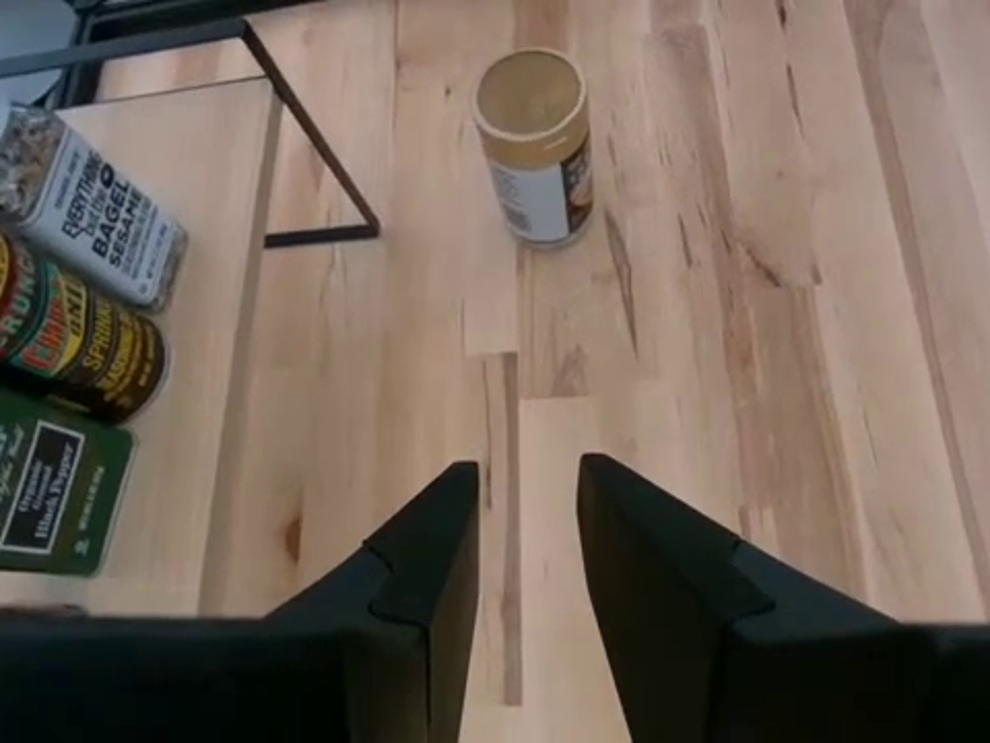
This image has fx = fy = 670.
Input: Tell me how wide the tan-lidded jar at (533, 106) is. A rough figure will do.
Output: 5 cm
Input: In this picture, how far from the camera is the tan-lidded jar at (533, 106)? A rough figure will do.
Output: 33 cm
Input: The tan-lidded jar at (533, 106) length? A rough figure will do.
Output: 11 cm
